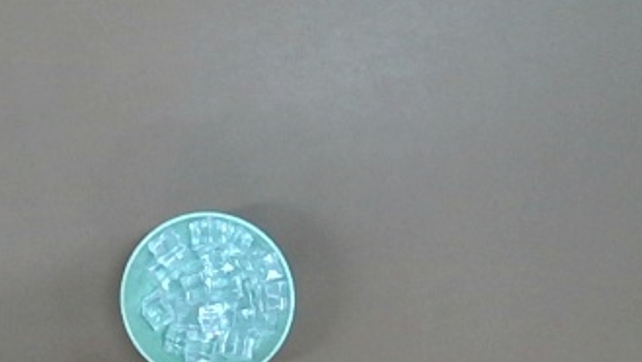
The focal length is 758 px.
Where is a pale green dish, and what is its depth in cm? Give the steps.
Position in the image: (138, 261)
Edge pixels: (119, 298), (295, 298)
Size in the image = 295 - 119 = 176 px
Physical size ≈ 13.6 cm
Depth = focal length * physical size / size in the image = 758 * 13.6 / 176 = 58.6 cm
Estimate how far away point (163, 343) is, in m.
0.599
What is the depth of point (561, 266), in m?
0.622
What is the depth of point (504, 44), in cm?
60.7
